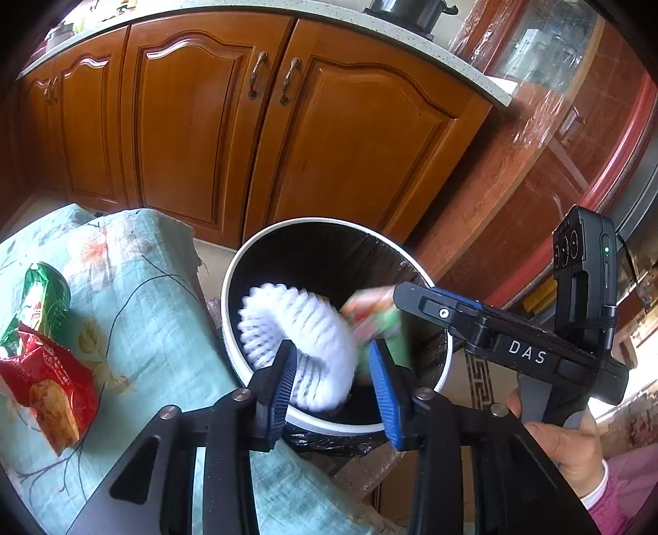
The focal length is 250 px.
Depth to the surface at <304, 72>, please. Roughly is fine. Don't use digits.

fourteen inches

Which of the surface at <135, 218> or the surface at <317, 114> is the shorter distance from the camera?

the surface at <135, 218>

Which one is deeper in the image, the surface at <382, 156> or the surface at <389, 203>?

the surface at <389, 203>

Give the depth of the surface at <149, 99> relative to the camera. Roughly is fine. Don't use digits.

fourteen inches

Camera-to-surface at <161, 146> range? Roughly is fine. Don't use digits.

eighteen inches

